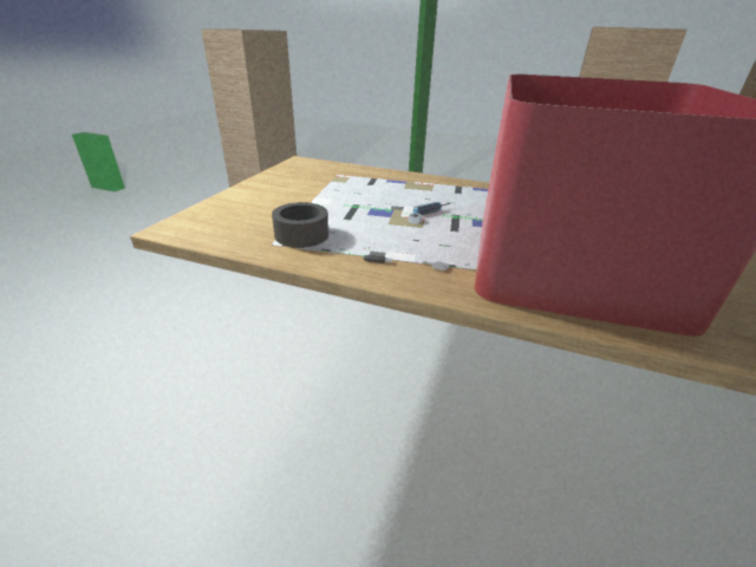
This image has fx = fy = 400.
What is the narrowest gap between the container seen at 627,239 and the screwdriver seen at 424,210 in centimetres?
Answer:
7.6
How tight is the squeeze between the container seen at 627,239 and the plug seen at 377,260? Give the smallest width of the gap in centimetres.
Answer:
14.4
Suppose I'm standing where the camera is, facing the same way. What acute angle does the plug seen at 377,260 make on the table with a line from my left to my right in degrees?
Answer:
10
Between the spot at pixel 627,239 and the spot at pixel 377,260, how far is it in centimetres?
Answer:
36.9
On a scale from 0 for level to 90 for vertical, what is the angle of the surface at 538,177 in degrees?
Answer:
90
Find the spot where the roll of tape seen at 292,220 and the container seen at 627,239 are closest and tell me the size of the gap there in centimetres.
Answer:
28.4
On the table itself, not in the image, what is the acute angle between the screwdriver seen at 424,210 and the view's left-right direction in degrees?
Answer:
32
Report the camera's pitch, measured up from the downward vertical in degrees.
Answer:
57
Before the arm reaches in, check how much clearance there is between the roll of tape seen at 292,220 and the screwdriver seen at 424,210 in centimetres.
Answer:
19.8
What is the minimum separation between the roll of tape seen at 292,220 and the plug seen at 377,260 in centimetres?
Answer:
9.8
